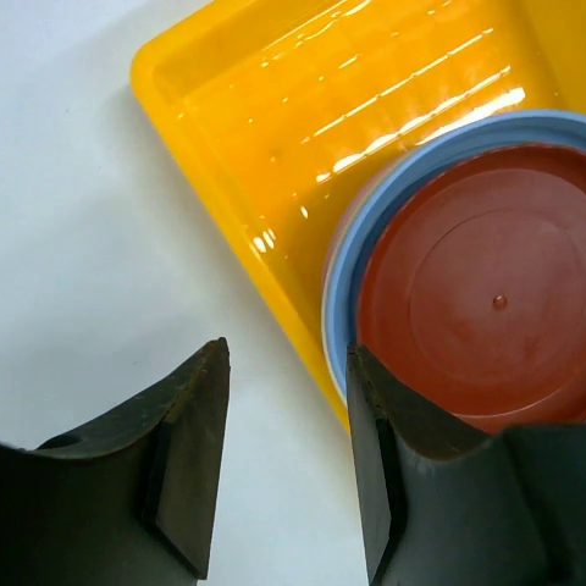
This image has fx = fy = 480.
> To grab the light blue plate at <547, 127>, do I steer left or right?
Right
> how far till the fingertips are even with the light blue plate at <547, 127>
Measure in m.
0.127 metres
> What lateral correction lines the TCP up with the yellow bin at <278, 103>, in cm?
1.2 centimetres left
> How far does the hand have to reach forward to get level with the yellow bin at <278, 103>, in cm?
20.1 centimetres
